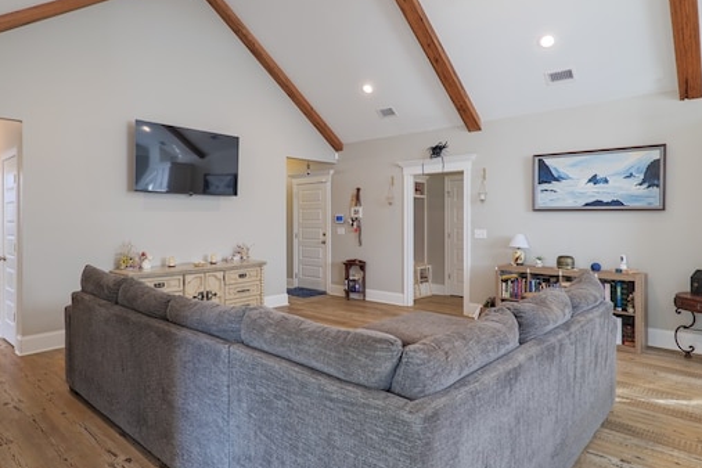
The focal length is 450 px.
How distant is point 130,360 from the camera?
263 cm

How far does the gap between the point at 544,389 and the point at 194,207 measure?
15.7 feet

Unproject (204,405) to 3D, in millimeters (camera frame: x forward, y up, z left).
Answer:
(2126, -808, 699)

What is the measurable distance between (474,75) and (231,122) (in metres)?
3.23

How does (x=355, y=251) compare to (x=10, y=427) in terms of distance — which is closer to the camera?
(x=10, y=427)

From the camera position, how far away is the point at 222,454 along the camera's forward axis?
2.04 meters

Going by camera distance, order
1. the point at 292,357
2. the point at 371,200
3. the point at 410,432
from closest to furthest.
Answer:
the point at 410,432, the point at 292,357, the point at 371,200

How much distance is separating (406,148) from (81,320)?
5.09 m

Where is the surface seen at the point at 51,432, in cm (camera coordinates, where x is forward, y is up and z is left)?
(282, -127, 192)

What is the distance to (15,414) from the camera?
3.05 metres

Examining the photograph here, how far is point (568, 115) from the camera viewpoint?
5498mm

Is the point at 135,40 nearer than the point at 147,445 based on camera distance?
No

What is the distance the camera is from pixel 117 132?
194 inches

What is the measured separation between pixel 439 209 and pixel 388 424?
696 cm

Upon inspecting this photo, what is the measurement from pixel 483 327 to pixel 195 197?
4.68 meters

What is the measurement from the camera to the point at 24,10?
152 inches

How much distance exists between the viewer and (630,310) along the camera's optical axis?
16.3ft

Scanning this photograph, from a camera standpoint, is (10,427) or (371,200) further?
(371,200)

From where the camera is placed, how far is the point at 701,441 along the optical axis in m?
3.02

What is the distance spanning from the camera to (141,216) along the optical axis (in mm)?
5206

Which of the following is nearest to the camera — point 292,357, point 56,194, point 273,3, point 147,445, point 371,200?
point 292,357

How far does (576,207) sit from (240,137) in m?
4.40

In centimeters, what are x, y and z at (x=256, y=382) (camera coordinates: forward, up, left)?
(187, -61, 39)
